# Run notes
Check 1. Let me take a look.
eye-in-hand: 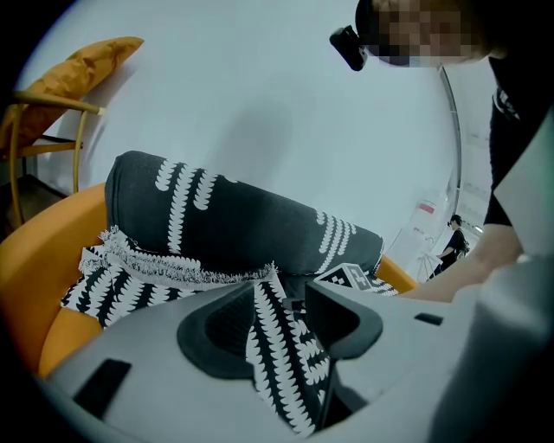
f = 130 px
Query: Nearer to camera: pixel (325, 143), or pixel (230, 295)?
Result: pixel (230, 295)
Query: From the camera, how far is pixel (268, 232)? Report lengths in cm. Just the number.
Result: 45.7
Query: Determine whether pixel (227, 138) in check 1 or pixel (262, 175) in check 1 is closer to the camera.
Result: pixel (227, 138) in check 1
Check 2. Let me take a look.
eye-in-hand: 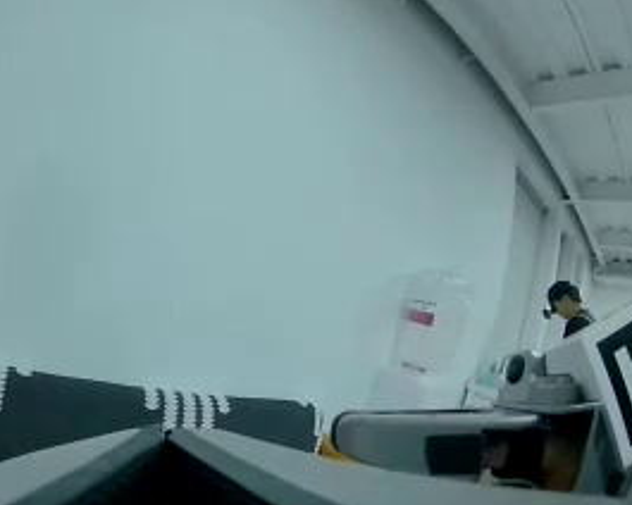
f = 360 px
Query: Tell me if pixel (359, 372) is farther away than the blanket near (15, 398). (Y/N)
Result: Y.
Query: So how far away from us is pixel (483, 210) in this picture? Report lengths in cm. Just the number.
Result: 240.5
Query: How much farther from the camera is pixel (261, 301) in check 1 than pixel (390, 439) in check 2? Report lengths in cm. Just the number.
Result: 14.4
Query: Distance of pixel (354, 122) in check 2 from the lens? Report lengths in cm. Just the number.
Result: 153.7
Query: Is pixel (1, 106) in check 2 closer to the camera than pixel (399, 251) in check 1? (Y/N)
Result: Y.
